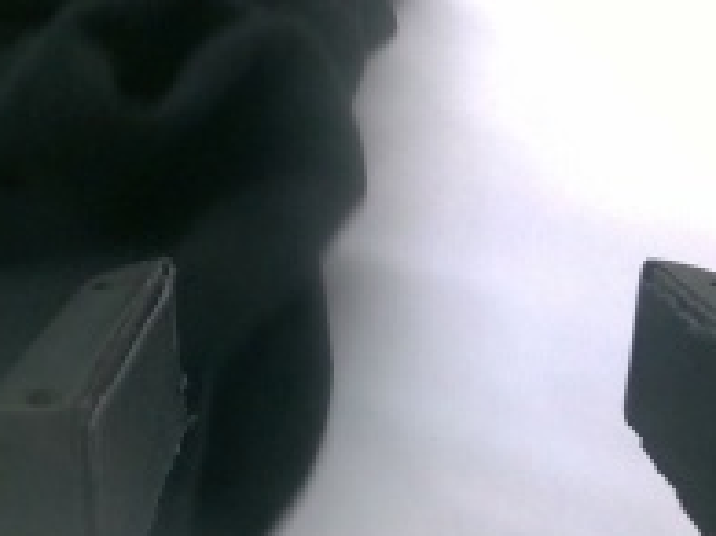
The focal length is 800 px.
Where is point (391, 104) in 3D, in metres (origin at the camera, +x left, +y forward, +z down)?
(-0.009, 0.222, -0.045)

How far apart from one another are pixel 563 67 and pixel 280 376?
12.1cm

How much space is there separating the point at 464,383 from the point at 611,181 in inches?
2.64

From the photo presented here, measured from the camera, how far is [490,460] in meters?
0.158

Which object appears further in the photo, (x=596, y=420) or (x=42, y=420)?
(x=596, y=420)

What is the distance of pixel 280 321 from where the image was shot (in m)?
0.173

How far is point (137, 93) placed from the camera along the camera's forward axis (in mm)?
179

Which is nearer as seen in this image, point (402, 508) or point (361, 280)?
point (402, 508)

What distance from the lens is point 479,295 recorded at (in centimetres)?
18.1

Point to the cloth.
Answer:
[12, 64]

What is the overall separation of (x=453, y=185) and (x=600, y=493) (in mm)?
83

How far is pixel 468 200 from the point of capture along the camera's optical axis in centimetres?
19.8

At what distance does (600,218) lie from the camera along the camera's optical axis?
19.1cm

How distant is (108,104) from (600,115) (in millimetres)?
124

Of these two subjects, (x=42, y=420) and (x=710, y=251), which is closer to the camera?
(x=42, y=420)

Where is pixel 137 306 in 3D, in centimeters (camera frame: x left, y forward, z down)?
(2.4, 8.6, 0.4)

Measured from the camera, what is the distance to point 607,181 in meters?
0.198

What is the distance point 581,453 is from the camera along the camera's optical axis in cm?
15.7
